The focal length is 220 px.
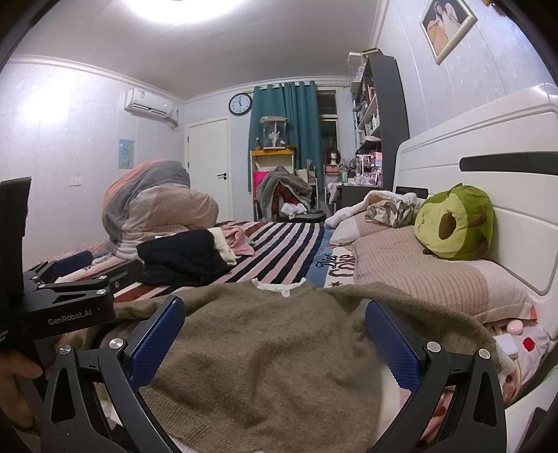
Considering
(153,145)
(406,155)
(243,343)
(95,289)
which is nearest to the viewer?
(95,289)

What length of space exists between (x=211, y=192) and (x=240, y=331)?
11.093 ft

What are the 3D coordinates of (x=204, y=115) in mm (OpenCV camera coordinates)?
(-1194, -2146, 3199)

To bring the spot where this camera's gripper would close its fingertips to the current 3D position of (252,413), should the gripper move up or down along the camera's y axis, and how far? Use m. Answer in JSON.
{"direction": "down", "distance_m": 0.194}

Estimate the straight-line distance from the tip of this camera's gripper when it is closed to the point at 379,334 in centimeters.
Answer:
6.6

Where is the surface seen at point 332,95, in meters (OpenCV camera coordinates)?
(0.936, -2.244, 2.750)

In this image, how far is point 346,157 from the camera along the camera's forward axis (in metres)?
2.907

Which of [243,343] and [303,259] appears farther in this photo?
[303,259]

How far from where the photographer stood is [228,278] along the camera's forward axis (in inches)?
26.70

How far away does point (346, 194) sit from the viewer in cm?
156.5

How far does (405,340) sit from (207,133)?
388.4 cm

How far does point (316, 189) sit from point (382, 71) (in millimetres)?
1833

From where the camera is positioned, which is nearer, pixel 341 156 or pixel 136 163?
pixel 136 163

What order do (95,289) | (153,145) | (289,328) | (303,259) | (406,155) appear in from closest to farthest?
(95,289) < (289,328) < (303,259) < (406,155) < (153,145)

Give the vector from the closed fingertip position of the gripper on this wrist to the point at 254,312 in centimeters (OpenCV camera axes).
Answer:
(-4.0, 12.5, 31.5)

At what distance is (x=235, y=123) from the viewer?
3.139m

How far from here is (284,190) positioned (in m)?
2.233

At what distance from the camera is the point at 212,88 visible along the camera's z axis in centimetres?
292.3

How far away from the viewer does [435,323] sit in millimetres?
252

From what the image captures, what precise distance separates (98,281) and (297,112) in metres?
3.343

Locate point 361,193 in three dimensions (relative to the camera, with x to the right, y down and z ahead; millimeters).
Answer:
(668, -337, 1506)

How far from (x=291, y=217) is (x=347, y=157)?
59.85 inches

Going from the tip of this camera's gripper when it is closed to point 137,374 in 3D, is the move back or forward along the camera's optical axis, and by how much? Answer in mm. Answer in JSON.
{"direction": "back", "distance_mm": 72}

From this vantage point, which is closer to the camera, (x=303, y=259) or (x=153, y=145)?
(x=303, y=259)

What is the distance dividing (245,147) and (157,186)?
102.48 inches

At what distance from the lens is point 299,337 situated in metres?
0.352

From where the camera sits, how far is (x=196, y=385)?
23.8 cm
